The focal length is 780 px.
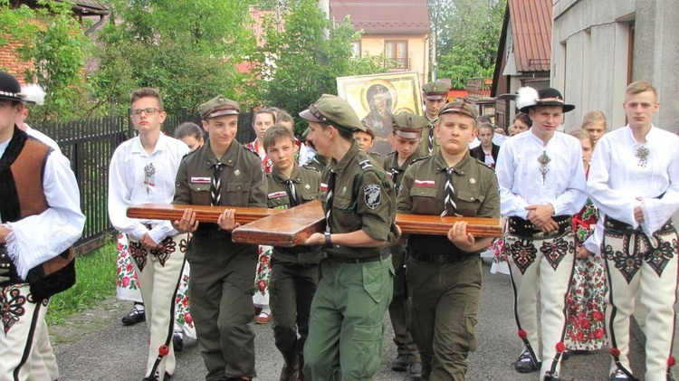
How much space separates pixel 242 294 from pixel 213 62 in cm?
1224

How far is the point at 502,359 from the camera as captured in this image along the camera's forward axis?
6.71 m

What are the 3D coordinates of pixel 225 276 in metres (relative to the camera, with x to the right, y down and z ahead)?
(-0.81, 0.61, 5.55)

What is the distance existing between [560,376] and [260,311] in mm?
3344

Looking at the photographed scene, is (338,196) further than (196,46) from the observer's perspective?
No

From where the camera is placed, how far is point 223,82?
17172 mm

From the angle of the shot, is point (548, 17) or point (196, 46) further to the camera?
point (548, 17)

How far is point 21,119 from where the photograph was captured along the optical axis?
4.77m

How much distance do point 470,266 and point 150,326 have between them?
2662mm

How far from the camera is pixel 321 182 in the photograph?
17.8ft

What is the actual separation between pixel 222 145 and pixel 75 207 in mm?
1330

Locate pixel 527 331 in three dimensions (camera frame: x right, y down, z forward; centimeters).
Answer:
(153, 115, 639)

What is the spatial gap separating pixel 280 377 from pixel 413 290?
157 centimetres

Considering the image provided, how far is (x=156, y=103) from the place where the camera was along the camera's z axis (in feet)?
20.7

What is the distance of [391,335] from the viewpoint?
24.9ft

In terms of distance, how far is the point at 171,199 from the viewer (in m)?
6.41

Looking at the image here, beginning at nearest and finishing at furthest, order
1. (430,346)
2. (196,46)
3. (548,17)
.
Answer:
(430,346), (196,46), (548,17)

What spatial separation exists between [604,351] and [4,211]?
5.14 m

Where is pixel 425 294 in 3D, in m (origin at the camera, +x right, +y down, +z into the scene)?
(0.57, 0.69, 5.18)

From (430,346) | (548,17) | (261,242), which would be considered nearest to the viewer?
(261,242)

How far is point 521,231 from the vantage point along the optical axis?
6219 mm

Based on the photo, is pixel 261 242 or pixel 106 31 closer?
pixel 261 242

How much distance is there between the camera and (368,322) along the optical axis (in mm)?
4488
